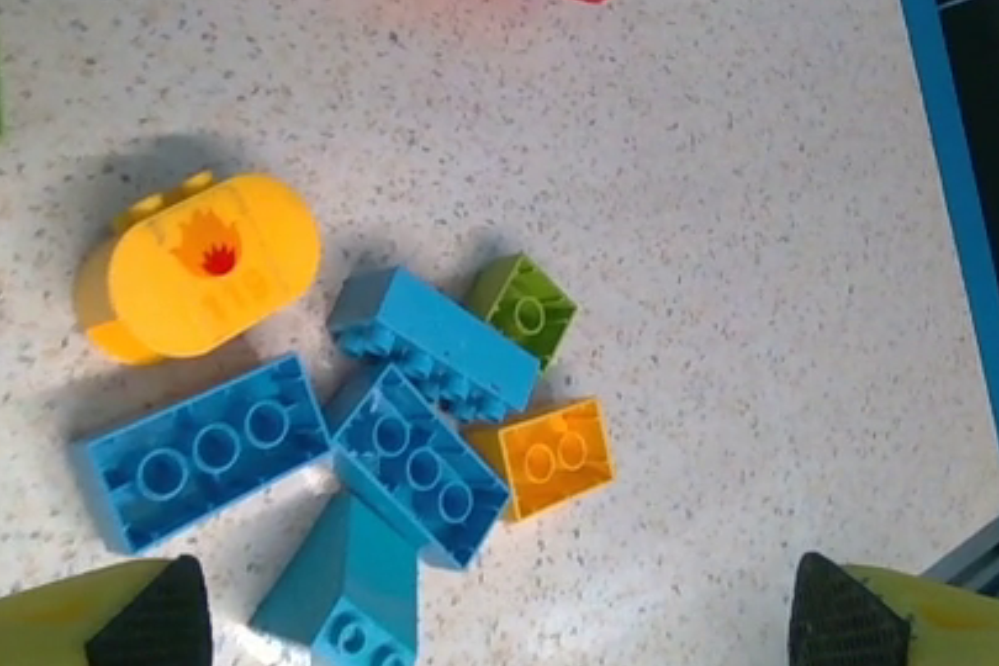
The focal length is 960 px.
Prompt: So, are my fingers currently right of the small orange square brick seen at (556, 457)? Reply YES or NO.
Response: NO

Prompt: With respect to the picture, does the small green brick seen at (524, 307) head down or up to reach the small orange square brick seen at (556, 457)?
Response: down

